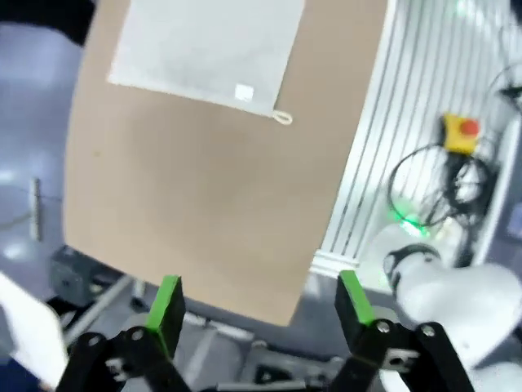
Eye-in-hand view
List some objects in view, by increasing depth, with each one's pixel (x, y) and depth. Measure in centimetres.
white cloth: [232, 53]; 48.6 cm
yellow emergency stop button: [461, 134]; 51.7 cm

